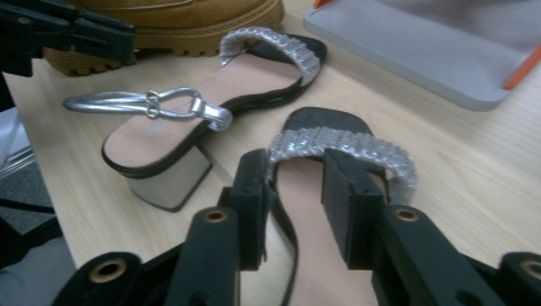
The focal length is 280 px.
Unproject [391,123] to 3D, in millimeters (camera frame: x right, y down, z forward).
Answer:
(109, -27, 248)

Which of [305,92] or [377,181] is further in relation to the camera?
[305,92]

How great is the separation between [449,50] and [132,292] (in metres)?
0.350

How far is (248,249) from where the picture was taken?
0.077 meters

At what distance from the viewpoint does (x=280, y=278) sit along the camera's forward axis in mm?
174

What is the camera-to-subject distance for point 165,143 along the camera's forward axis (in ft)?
0.641

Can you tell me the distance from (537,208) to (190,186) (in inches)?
9.78

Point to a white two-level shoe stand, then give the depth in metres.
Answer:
(433, 43), 0.301 metres

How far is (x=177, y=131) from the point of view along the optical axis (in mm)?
202

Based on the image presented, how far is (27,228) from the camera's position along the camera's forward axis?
0.941 meters

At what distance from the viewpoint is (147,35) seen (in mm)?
306

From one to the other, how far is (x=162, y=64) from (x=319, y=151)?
0.778 ft

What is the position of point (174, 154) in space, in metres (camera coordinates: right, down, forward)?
(-0.066, 0.001, 0.192)

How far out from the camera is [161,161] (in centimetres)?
18.7

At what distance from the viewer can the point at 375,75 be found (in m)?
0.288

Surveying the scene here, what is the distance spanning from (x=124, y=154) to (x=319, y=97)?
0.179 metres

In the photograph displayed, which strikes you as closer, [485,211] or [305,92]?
[485,211]

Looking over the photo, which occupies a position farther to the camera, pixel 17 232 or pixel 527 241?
pixel 17 232
